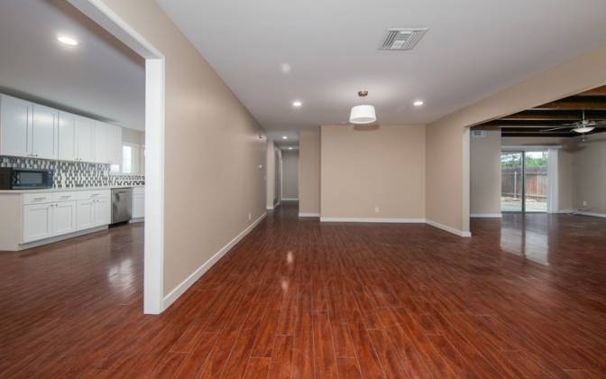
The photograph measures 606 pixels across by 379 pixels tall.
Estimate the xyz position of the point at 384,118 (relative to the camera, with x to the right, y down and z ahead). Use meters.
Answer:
(1.98, -1.71, 6.41)

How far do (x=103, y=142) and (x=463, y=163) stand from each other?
7.90 metres

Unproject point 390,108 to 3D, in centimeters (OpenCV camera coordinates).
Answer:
(182, -166, 548)

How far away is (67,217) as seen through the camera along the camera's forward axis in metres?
5.24

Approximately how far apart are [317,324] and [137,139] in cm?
803

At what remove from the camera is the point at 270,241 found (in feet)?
16.8

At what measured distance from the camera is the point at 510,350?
1781 mm

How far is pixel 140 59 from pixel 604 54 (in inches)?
204

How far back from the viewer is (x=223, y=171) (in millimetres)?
4097

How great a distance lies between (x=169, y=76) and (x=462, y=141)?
539 cm

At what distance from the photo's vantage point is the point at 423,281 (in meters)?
3.05

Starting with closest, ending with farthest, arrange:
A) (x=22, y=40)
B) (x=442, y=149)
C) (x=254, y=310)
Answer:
1. (x=254, y=310)
2. (x=22, y=40)
3. (x=442, y=149)

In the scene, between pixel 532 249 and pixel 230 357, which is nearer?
pixel 230 357

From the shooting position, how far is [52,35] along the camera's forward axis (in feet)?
9.16

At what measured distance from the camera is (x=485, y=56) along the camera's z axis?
10.2 feet

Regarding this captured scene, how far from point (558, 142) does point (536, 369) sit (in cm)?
1051

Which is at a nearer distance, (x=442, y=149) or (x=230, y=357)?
(x=230, y=357)

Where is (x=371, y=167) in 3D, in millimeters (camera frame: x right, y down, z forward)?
(1875, -609, 7295)

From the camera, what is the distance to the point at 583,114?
5.45 meters

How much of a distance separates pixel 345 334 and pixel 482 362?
0.87 meters

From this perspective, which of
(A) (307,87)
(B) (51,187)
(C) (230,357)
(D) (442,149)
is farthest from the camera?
(D) (442,149)

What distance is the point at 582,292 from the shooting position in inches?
106

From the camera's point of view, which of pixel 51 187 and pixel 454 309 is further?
pixel 51 187
